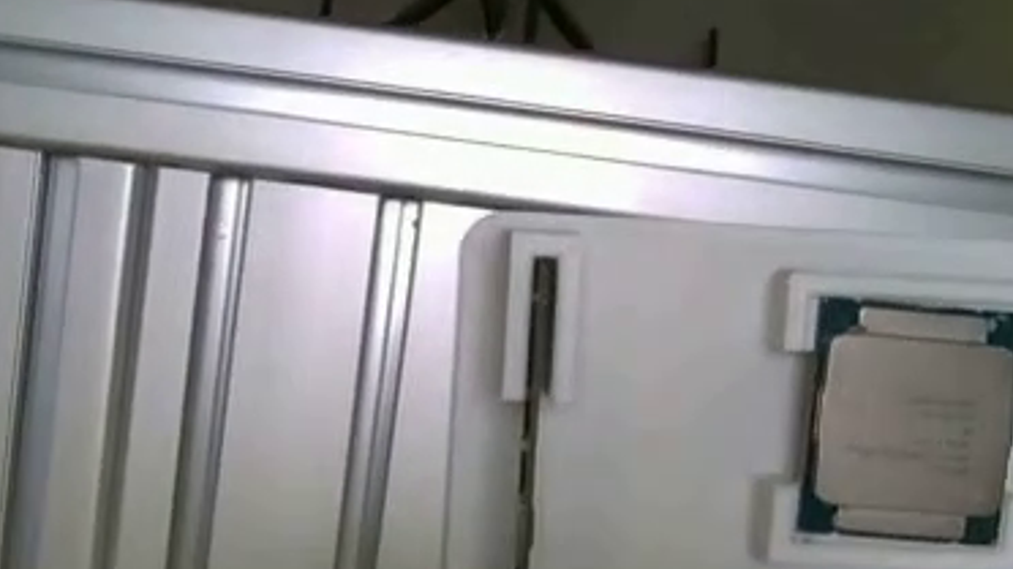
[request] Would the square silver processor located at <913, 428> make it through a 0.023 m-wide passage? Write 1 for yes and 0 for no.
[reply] 0
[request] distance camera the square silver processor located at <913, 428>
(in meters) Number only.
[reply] 0.229
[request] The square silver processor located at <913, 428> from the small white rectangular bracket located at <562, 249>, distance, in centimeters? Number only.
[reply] 8.6
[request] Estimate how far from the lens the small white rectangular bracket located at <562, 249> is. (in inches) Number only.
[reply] 8.5
